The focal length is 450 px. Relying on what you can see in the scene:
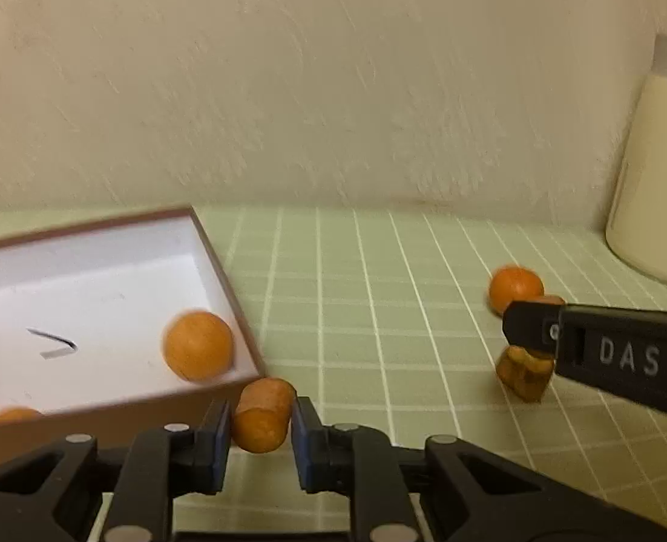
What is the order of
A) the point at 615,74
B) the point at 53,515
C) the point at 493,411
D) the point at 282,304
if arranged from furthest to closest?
the point at 615,74
the point at 282,304
the point at 493,411
the point at 53,515

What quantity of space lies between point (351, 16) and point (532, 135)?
24.0 centimetres

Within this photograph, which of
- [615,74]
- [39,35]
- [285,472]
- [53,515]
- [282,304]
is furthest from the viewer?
[615,74]

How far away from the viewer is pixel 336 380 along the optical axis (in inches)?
10.15

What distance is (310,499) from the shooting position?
0.185 meters

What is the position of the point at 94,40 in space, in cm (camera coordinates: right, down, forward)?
(-24.4, -25.5, 39.0)

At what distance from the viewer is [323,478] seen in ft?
0.320

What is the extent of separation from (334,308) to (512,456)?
0.530 ft

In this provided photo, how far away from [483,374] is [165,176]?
1.269 ft

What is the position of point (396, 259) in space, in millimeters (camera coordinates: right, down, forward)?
(55, -11, 392)

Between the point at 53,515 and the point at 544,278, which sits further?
the point at 544,278

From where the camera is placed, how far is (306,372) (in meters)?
0.261

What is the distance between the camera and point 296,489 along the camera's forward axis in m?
0.189

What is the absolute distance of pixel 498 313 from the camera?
1.089 ft

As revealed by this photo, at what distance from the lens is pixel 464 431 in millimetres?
228

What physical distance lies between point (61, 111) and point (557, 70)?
564mm

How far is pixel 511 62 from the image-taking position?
433mm

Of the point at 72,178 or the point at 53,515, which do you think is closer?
the point at 53,515

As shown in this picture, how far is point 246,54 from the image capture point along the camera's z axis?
1.373 ft

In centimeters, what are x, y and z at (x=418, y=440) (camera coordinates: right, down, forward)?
(4.6, 8.7, 22.2)

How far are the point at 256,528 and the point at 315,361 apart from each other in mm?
118

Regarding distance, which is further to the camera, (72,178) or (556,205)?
(556,205)

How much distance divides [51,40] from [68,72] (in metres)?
0.046
